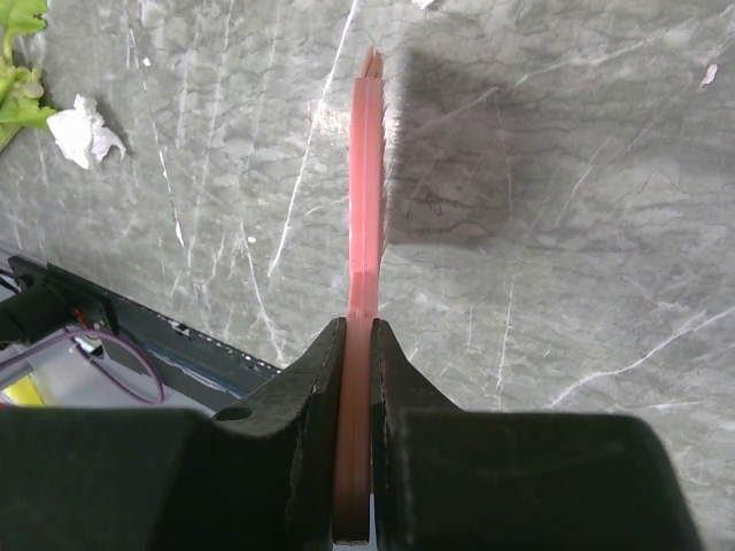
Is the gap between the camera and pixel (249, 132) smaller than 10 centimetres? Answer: No.
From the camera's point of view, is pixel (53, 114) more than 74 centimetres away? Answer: No.
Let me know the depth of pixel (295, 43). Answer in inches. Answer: Around 9.9 inches.
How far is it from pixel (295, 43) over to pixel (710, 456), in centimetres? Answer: Around 33.0 centimetres.
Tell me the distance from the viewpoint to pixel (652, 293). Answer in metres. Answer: Around 0.224 metres.
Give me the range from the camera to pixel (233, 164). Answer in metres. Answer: Around 0.321 metres.
